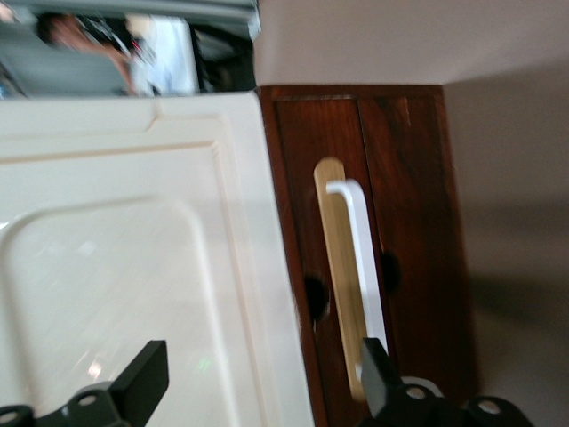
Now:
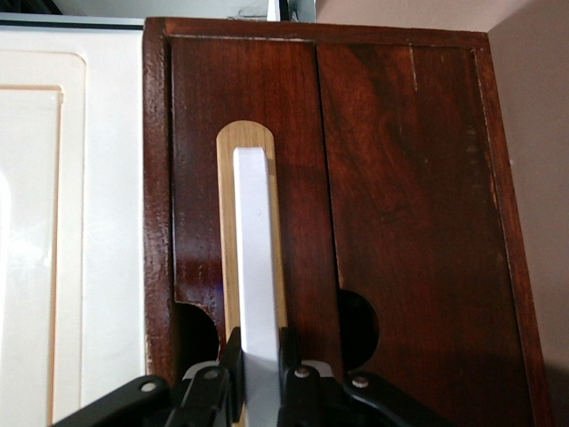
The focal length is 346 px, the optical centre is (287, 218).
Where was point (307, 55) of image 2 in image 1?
[353, 108]
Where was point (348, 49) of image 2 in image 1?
[375, 103]
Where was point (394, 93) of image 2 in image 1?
[399, 131]
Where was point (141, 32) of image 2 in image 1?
[255, 97]
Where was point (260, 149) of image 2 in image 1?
[355, 181]
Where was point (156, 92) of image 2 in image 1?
[274, 142]
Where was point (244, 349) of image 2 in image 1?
[363, 295]
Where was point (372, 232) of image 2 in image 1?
[395, 218]
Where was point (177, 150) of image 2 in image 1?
[291, 182]
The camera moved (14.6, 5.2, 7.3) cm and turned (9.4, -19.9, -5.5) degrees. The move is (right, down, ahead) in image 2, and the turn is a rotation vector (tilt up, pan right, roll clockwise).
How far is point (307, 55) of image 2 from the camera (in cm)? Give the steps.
Match in image 1: (353, 108)
Lens distortion: small
Without the rotation = (353, 108) rotated by (-9.4, 19.9, 5.5) degrees = (496, 171)
Shift in x = 496 - 307 = 189 px
Pixels from centre = 496 - 287 = 209 px
Depth = (focal length * move right - pixels from centre * move ahead) / shift = (346 * 14.6 - 209 * 7.3) / 189 = (5051.6 - 1525.7) / 189 = 3525.9 / 189 = 18.7 cm
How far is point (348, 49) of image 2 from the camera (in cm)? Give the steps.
Match in image 1: (375, 103)
Lens distortion: small
Without the rotation = (375, 103) rotated by (-9.4, 19.9, 5.5) degrees = (525, 166)
Shift in x = 525 - 348 = 177 px
Pixels from centre = 525 - 287 = 238 px
Depth = (focal length * move right - pixels from centre * move ahead) / shift = (346 * 14.6 - 238 * 7.3) / 177 = (5051.6 - 1737.4) / 177 = 3314.2 / 177 = 18.7 cm
